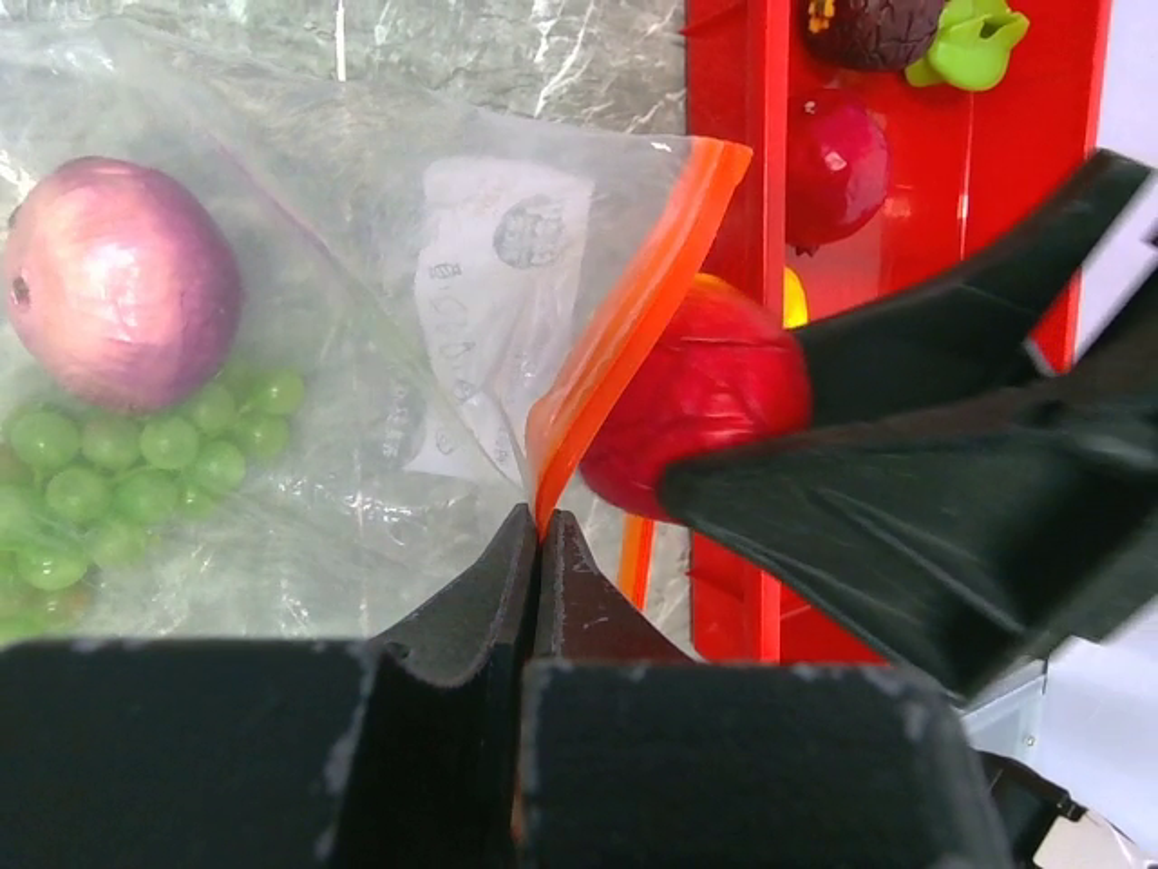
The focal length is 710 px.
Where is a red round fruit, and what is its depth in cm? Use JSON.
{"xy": [838, 149], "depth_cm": 33.5}
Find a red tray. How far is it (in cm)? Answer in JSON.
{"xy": [979, 158], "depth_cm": 49.0}
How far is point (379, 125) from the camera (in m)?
0.296
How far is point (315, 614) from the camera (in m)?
0.314
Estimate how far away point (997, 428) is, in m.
0.127
